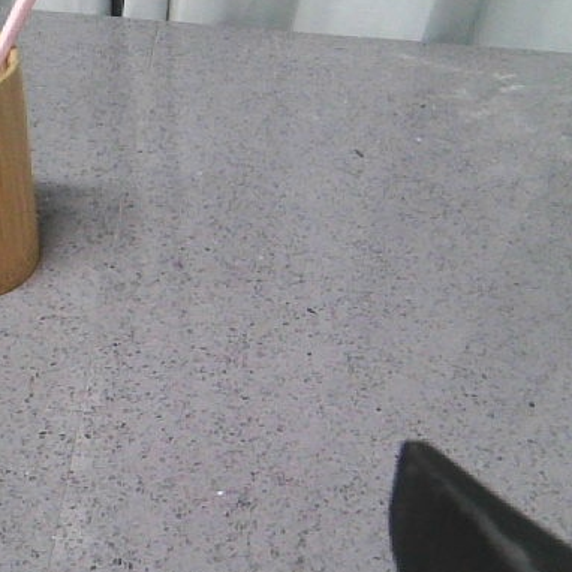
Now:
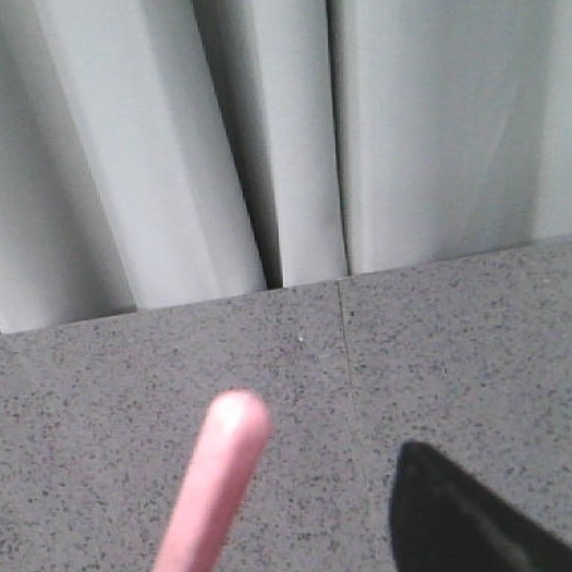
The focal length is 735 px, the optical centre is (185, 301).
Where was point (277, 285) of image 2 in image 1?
[118, 13]
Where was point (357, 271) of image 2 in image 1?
[172, 18]
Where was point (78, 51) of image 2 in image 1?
out of view
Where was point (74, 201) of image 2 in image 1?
out of view
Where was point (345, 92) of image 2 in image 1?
out of view
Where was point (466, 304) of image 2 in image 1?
[230, 47]
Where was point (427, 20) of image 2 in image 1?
out of view
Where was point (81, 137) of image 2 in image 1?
out of view
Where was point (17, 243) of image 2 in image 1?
out of view
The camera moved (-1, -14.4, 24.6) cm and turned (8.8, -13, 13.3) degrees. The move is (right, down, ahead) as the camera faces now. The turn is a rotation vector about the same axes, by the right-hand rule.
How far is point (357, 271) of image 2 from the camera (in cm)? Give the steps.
Same point in image 1: (172, 18)
Lens distortion: small
Without the rotation = (172, 18) rotated by (-8.8, 13, -13.3) degrees = (286, 129)
Disparity in y = 129 - 271 = -142 px
Pixels from centre = 129 - 301 = -172 px
Depth = (focal length × move down - pixels from centre × move ahead) / disparity = (735 × (-14.4) - (-172) × 24.6) / (-142) = (-10584 - (-4231.2)) / (-142) = -6352.8 / (-142) = 44.7 cm
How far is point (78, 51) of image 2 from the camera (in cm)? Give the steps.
Same point in image 1: out of view, so can't triangulate
Depth ≈ 39.5 cm
